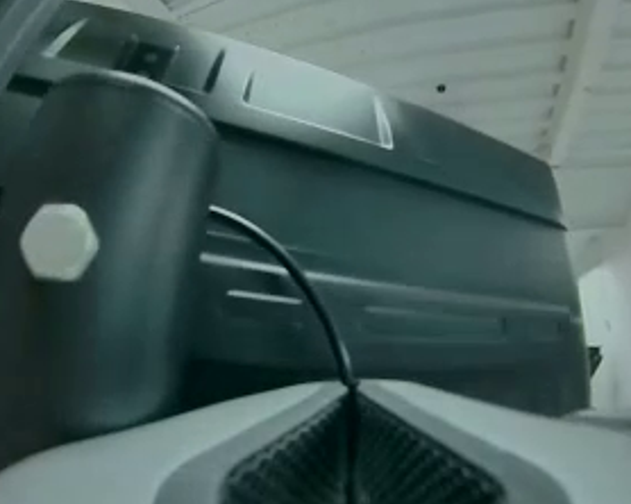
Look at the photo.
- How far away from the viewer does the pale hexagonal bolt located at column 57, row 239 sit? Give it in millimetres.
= 51
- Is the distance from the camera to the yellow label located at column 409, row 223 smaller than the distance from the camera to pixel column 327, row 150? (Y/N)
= not found
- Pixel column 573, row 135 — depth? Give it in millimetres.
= 1819
